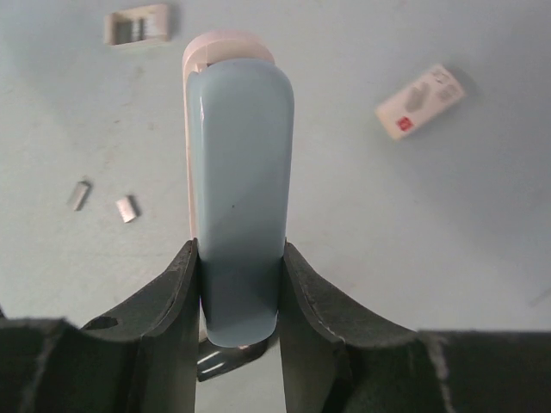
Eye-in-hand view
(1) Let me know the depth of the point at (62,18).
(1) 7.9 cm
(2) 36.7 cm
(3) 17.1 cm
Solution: 2
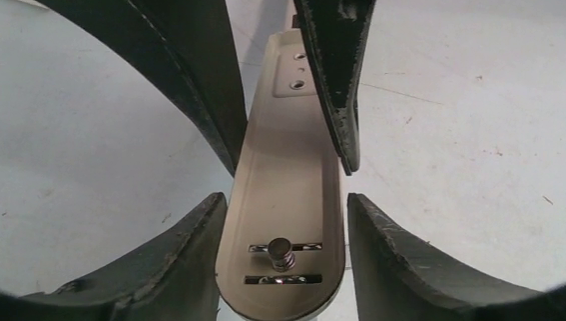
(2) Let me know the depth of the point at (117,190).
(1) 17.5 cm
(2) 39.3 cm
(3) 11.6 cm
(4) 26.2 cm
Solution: 4
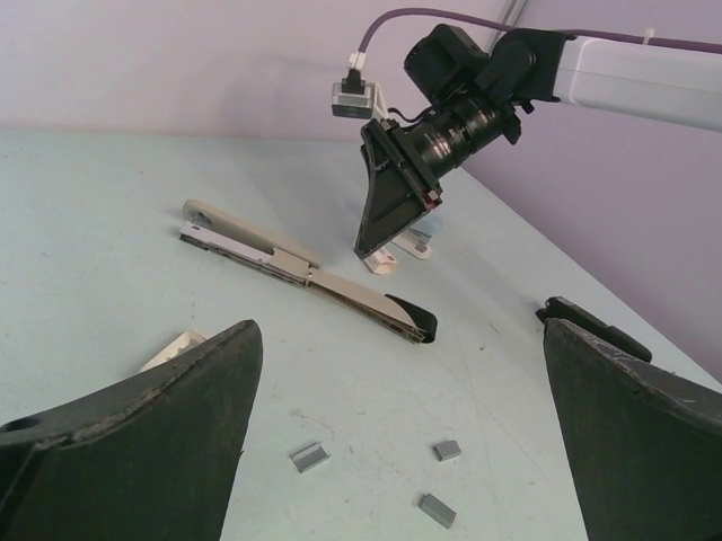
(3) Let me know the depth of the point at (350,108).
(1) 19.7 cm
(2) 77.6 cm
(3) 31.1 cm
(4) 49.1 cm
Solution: 4
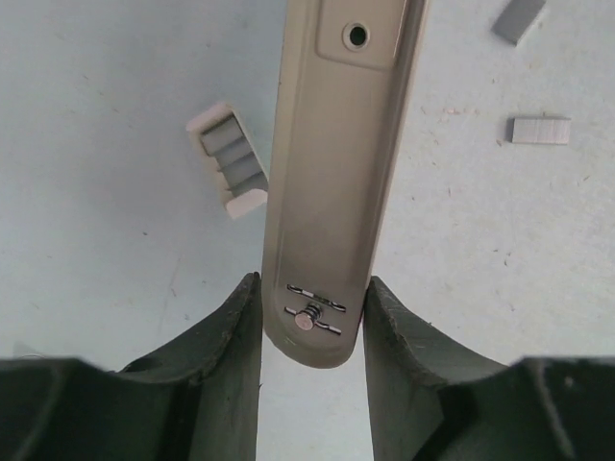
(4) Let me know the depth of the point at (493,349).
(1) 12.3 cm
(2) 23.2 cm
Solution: 2
